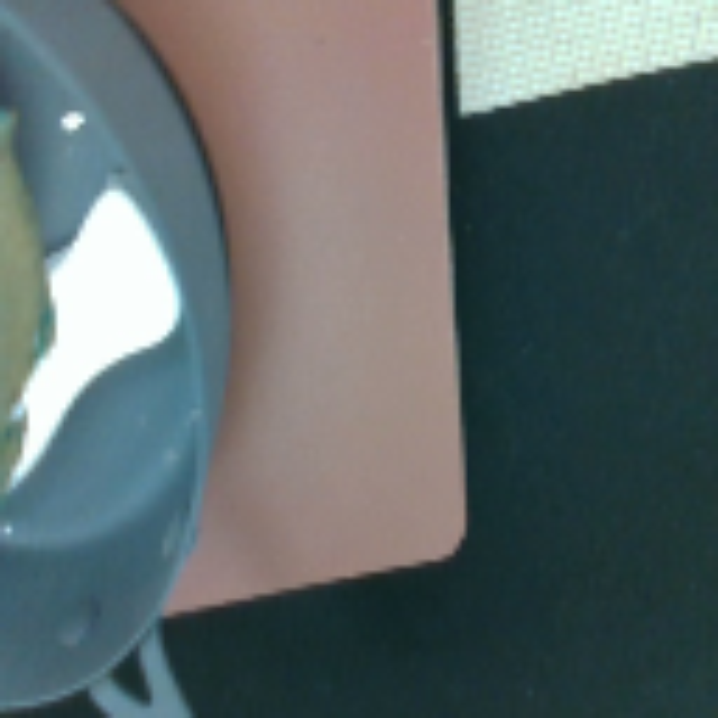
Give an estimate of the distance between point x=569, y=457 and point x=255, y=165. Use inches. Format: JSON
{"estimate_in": 5.0}
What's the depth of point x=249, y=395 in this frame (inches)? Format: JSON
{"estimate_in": 7.8}
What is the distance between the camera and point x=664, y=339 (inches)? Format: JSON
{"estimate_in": 8.7}
